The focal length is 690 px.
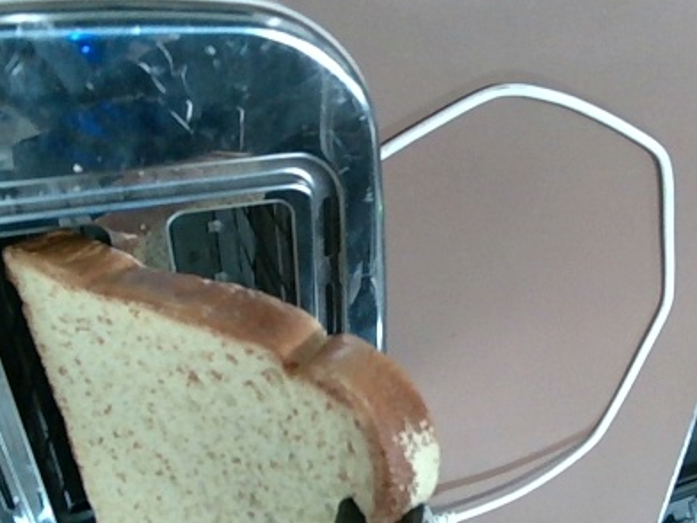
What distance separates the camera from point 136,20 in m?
0.182

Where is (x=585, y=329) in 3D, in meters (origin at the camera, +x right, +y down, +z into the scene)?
(0.193, 0.056, 0.540)

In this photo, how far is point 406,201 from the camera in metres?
0.437

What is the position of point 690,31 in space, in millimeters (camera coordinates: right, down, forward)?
(229, -155, 443)

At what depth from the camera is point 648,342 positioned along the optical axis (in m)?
0.568

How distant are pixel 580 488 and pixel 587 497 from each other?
0.063ft

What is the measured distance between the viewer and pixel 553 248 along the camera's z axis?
49.1 cm

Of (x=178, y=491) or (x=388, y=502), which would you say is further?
(x=178, y=491)

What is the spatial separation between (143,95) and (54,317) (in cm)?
6.5

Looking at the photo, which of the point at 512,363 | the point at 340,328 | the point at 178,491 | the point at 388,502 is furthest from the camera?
the point at 512,363

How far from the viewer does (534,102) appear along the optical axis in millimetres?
431

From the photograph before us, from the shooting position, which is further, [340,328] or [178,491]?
[340,328]

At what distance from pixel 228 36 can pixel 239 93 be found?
1.5 cm

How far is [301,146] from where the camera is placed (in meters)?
0.206

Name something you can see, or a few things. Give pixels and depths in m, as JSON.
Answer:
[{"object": "bread", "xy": [212, 431], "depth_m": 0.176}]

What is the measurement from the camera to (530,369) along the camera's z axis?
540mm

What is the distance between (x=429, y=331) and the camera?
0.492m

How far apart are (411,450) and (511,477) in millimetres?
502
